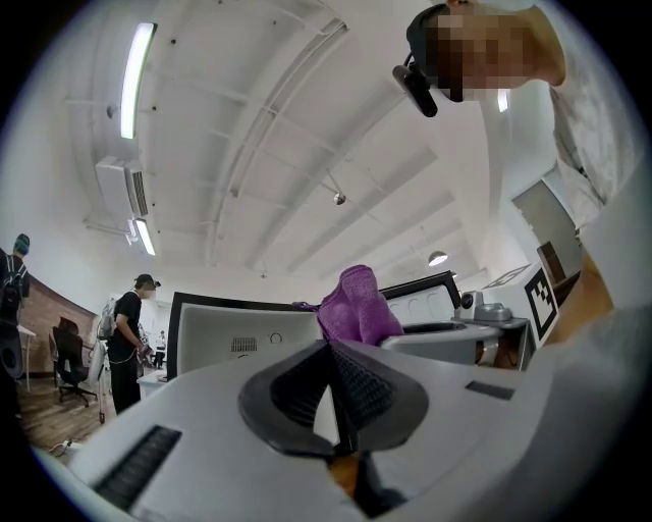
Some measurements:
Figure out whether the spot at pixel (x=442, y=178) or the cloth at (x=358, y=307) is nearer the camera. cloth at (x=358, y=307)
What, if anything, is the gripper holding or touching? It appears to be holding or touching a purple cloth at its tips.
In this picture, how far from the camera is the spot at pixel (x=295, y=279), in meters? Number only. 5.90
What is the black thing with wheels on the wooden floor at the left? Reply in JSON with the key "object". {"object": "office chair"}
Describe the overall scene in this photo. This is a wide, fisheye view of a bright indoor room with a white ceiling, exposed pipes and hanging lights. A gripper is in the foreground, with white bins or containers with dark rims beyond it. A few people are around the room, including one close by at the upper right whose face is blurred out.
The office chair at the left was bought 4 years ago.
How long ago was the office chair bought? 4 years ago
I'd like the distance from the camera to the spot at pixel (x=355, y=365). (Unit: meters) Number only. 0.08
